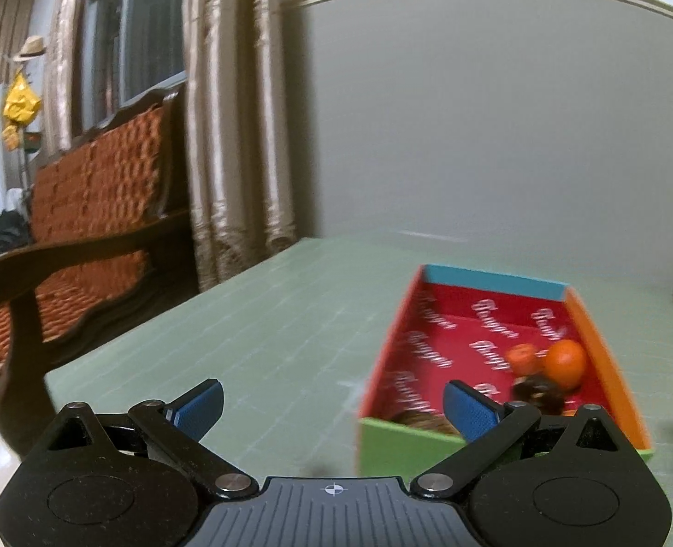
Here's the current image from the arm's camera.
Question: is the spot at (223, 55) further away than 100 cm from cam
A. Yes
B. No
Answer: B

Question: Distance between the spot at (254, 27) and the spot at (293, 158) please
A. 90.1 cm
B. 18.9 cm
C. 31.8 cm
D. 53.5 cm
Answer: C

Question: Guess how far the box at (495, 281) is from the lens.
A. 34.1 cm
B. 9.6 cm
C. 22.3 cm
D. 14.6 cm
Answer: A

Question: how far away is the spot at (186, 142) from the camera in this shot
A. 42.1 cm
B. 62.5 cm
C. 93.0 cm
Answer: B

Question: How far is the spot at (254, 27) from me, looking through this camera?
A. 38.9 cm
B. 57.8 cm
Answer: B

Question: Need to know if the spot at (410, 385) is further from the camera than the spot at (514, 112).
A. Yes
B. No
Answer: B

